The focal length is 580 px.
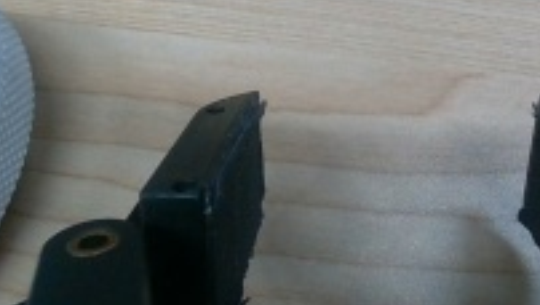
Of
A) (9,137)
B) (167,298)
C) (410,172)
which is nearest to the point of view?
(167,298)

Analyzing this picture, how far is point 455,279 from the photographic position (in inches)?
4.45

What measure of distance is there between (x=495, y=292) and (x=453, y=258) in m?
0.01

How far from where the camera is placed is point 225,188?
7.8cm

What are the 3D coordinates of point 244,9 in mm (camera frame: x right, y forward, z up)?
(-6, 150, 37)

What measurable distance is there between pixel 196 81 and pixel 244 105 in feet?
0.15

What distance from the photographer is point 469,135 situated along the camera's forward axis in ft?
0.42

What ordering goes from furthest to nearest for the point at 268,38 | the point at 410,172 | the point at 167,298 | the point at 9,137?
the point at 268,38 > the point at 410,172 > the point at 9,137 > the point at 167,298

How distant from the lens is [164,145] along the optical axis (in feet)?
0.43

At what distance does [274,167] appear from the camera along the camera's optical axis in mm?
127

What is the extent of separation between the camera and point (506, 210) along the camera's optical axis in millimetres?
120

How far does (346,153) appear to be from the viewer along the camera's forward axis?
128 mm

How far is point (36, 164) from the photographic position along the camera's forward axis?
5.08 inches

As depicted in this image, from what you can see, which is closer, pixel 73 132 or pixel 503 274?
pixel 503 274

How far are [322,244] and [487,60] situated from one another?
64 mm

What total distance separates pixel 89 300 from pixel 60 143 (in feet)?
0.26

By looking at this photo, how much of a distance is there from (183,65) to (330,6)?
4.1cm

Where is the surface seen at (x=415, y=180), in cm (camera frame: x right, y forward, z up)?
(3.2, 12.4, -0.6)

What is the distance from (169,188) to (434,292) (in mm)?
64

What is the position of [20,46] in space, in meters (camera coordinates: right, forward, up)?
(-0.046, 0.112, 0.020)

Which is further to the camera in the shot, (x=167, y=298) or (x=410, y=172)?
(x=410, y=172)

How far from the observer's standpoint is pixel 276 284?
0.375ft

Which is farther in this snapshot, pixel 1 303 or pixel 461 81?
pixel 461 81
